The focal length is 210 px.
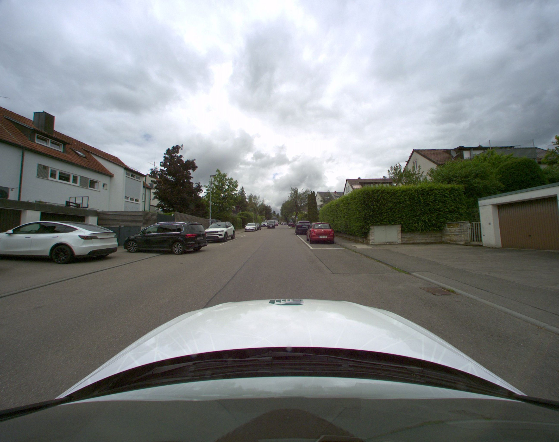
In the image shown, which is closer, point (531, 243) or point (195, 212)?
point (531, 243)

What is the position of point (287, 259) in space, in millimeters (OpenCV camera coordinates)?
(170, 1593, 8390)

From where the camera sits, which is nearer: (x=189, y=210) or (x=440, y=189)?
(x=440, y=189)

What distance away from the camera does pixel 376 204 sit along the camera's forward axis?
1338 cm

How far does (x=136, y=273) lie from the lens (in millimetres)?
6706

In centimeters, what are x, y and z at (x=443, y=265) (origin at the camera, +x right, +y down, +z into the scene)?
(534, 149, 698)

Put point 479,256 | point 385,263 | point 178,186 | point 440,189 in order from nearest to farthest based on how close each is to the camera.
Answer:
point 385,263
point 479,256
point 440,189
point 178,186

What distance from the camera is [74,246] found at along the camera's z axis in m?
8.12

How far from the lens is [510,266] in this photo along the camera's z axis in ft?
21.5

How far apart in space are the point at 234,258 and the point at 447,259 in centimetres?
839

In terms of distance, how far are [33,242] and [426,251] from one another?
16687mm

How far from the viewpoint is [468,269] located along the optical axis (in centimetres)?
629

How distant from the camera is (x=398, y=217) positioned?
13447 mm

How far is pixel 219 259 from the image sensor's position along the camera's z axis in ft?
28.7

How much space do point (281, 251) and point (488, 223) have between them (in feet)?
35.3

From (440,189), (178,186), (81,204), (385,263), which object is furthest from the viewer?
(178,186)

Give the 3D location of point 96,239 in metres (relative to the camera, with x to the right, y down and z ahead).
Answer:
(-7.69, 0.79, 8.58)

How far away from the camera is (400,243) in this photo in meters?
13.4

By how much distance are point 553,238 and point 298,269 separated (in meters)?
10.5

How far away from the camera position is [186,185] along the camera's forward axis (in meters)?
31.5

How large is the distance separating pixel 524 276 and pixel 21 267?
1589 centimetres

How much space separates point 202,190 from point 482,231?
3310cm
